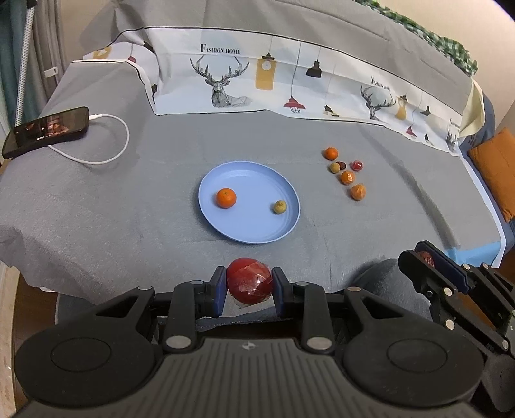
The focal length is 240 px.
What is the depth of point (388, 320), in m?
0.064
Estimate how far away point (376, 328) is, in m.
0.061
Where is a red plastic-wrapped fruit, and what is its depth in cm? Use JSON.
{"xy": [249, 285], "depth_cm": 12.7}
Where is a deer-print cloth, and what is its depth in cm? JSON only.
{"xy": [274, 84], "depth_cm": 71.0}
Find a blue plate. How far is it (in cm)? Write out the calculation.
Location: (257, 231)
Opposite edges: (199, 186), (298, 219)
Size in pixels = sqrt((298 - 199)^2 + (219 - 186)^2) = 104 px
True size: about 19.8 cm
Distance from the camera = focal length * true size / size in pixels = 240 * 19.8 / 104 = 45.7 cm
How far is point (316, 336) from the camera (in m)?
0.063
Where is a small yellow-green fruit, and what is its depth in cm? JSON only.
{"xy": [279, 207], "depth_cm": 46.0}
